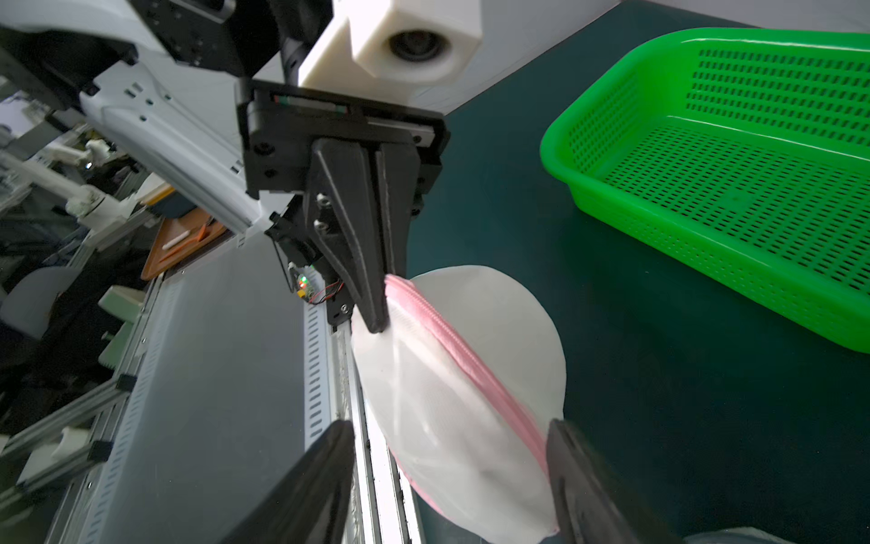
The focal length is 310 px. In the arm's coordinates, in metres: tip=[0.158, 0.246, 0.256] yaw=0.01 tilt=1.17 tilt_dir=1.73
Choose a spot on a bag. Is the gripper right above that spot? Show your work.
Bag: pixel (461, 377)
Spot straight below the gripper: (460, 447)
Offset right in the picture ≈ 0.004 m
Offset up in the picture ≈ 0.018 m
Picture right, in the arm's axes = (cos(yaw), sin(yaw)) = (cos(0.01), sin(0.01)) = (1.000, 0.010)
Picture up, in the arm's axes = (-sin(yaw), cos(yaw)) = (-0.010, 1.000)
Move = offset right · picture right + offset up · picture up = 0.004 · (1.000, 0.010) + 0.018 · (-0.010, 1.000) = (0.004, 0.018) m
New position = tip + move = (0.158, 0.246) + (0.004, 0.018) = (0.162, 0.264) m
Distance to move = √(0.004² + 0.018²) = 0.018 m
Lined up (within 0.02 m)? 0.018 < 0.02, so yes
